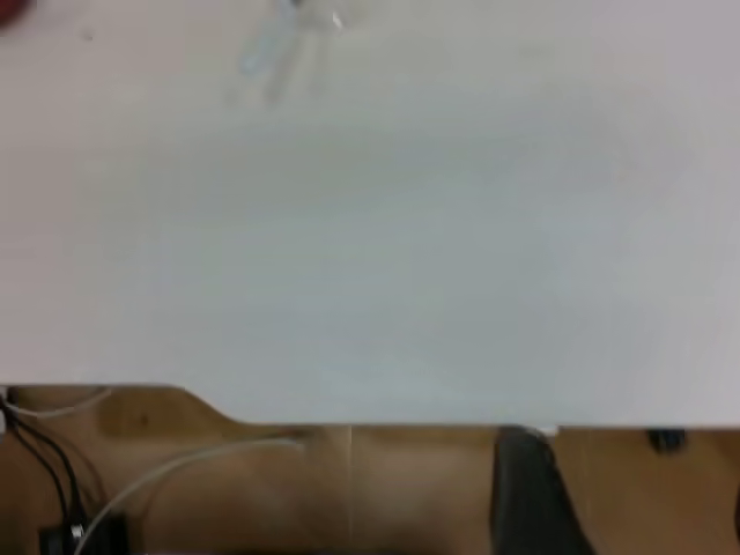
Question: Distance of the spot at pixel [363, 68] relative to the spot at pixel [602, 244], in millimetres?
Answer: 186 mm

Question: Depth of the spot at pixel [49, 309] from the viewer, in millimetres?
Answer: 452 mm

Question: Give me the depth of the spot at pixel [444, 422]. (in millimetres)
Answer: 416 mm

Question: What's the camera depth reading for the spot at pixel [602, 244], in millimetres?
Answer: 421 mm

Question: How far is the spot at pixel [49, 309] to the spot at pixel [223, 158], in millimetres?
Answer: 146 mm

Question: I want to know how far the spot at pixel [343, 132] is from the camera. (in millimetres)
Answer: 449 mm

